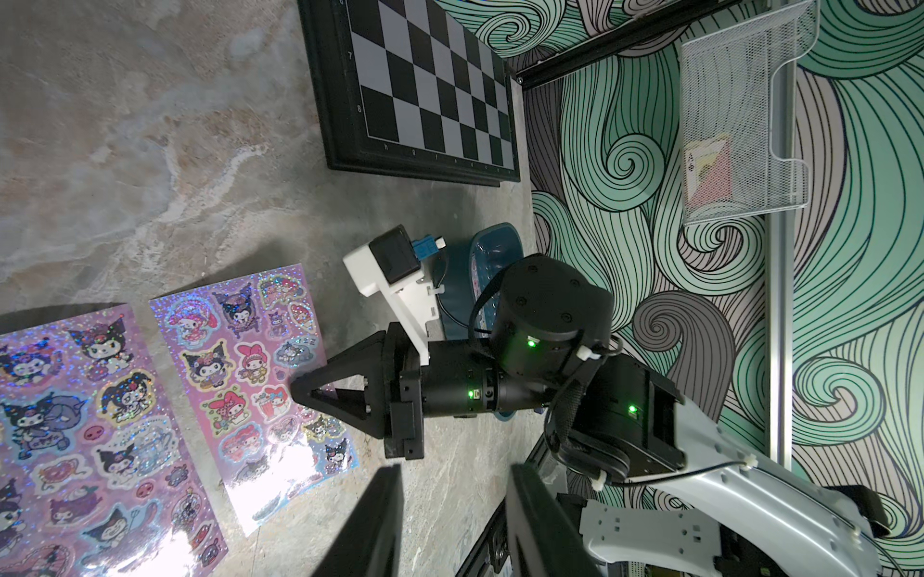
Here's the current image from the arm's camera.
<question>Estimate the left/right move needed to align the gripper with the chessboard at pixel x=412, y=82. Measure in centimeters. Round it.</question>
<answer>5 cm to the left.</answer>
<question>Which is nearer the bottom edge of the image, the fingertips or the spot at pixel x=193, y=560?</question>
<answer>The spot at pixel x=193, y=560.</answer>
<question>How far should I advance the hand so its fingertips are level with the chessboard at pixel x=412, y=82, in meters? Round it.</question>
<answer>0.33 m.</answer>
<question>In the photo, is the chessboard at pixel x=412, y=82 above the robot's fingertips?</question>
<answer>Yes.</answer>
